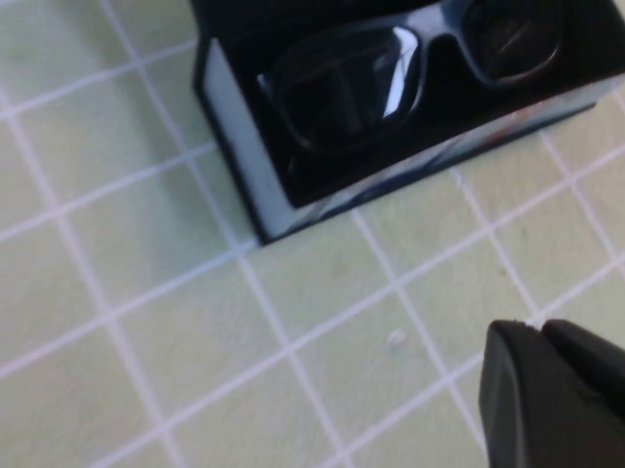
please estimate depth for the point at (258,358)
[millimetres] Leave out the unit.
204
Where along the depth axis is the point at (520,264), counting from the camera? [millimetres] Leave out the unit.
239
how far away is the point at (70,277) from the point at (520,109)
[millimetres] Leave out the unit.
168
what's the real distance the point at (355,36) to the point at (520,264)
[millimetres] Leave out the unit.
111
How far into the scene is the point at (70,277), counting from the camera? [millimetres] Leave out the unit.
197
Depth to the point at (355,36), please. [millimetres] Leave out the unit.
205
